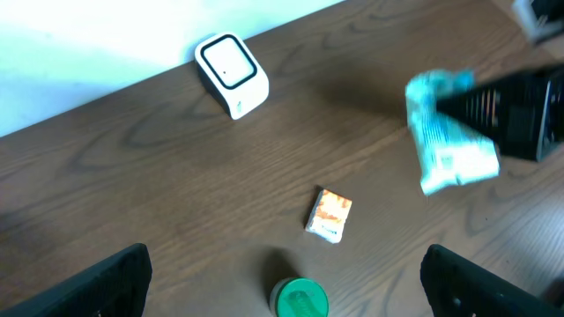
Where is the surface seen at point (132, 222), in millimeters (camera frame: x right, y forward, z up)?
(-232, 435, -97)

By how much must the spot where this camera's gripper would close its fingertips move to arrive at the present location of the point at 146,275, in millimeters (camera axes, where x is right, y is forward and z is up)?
(-48, 6, -8)

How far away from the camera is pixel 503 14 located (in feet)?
2.579

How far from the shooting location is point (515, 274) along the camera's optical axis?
0.508 metres

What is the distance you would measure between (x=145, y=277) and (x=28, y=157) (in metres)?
0.495

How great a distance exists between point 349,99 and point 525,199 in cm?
40.6

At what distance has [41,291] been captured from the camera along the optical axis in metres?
0.385

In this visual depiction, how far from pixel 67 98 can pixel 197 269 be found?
350 mm

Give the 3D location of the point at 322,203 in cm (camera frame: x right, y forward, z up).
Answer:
(6.3, 46.3, -7.3)

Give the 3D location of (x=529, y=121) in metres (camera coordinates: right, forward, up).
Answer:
(0.193, 0.223, 0.029)

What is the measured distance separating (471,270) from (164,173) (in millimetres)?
467

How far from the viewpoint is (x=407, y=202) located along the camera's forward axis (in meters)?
0.524

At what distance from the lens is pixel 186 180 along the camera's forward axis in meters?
0.473

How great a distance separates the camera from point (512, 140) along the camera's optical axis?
235 millimetres

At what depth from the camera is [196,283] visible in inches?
16.50

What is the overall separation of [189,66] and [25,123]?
0.923ft

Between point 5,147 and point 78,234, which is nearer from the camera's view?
point 78,234

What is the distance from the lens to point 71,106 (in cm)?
48.2

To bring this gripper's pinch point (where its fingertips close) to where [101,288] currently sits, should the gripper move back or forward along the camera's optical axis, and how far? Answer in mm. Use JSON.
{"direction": "back", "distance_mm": 20}

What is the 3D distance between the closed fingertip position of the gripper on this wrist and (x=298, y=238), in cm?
38.6

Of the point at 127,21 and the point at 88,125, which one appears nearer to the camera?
the point at 127,21

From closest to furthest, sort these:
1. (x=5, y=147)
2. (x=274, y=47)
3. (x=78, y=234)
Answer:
(x=78, y=234)
(x=5, y=147)
(x=274, y=47)

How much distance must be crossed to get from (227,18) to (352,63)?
0.279m

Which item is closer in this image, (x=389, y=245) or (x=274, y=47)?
(x=389, y=245)

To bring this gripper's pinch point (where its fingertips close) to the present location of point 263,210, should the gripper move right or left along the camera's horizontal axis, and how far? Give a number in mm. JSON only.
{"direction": "left", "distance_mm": 34}

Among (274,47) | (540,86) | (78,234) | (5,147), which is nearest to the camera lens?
(540,86)

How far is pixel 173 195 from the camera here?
46.0 centimetres
